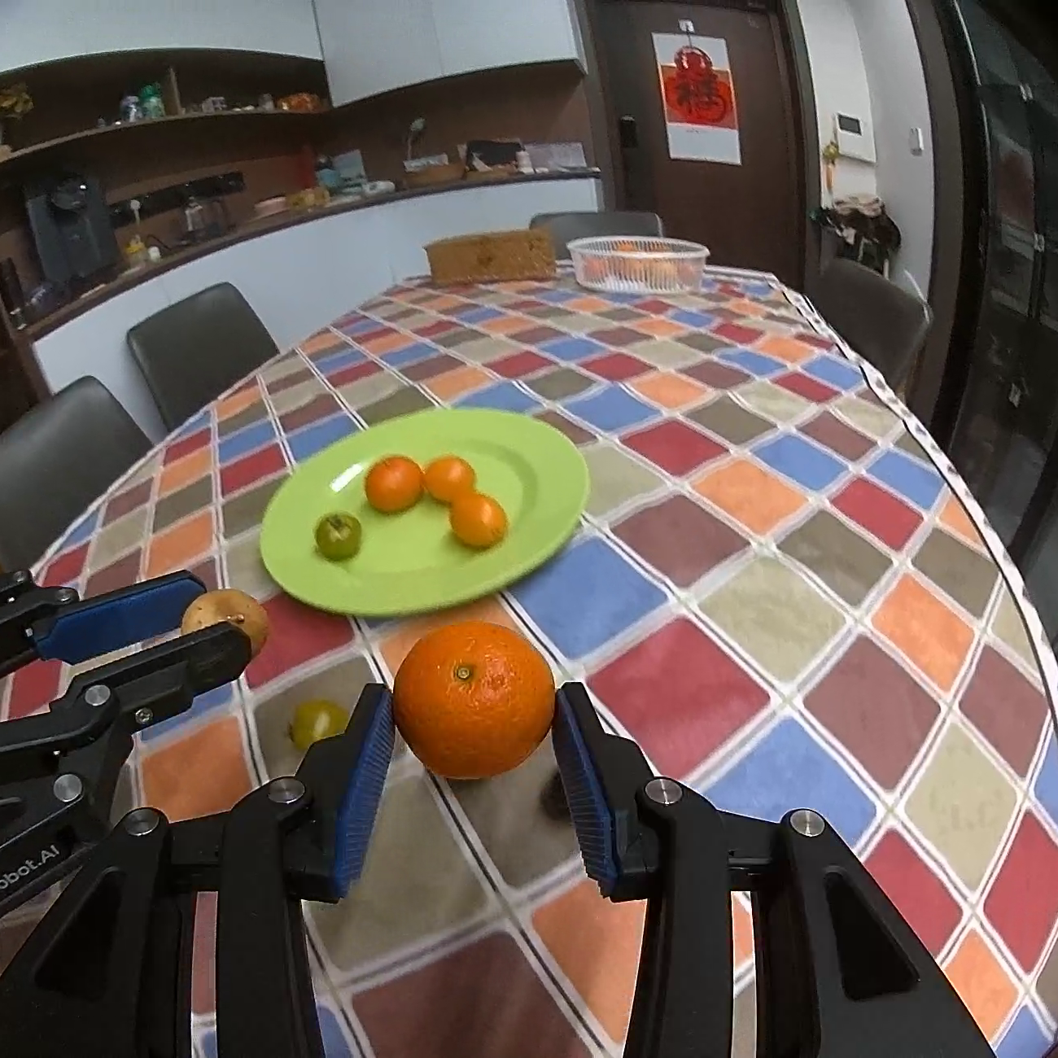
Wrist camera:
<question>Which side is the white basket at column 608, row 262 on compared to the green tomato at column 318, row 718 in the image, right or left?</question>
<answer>Right</answer>
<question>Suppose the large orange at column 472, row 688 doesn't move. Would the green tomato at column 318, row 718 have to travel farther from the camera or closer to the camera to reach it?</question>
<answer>Closer</answer>
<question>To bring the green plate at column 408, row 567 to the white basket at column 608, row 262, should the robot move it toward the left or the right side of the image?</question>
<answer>Right</answer>
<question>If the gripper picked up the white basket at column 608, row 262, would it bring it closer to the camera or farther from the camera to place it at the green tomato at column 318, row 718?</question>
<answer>Closer</answer>
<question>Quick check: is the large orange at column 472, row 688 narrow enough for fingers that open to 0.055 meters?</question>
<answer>Yes</answer>
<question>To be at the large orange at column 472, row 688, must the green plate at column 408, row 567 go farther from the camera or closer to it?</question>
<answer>Closer</answer>
